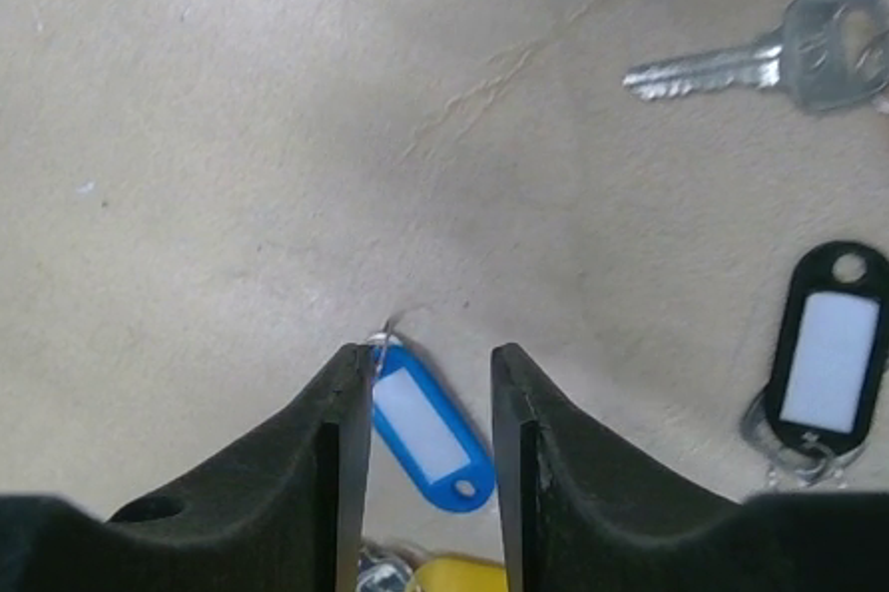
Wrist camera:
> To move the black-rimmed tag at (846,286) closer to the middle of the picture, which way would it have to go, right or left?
left
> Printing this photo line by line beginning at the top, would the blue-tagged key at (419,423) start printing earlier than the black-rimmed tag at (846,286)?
no
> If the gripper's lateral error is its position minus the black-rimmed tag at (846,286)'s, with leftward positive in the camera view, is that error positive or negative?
positive
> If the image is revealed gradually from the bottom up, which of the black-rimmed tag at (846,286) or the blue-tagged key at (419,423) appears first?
the blue-tagged key
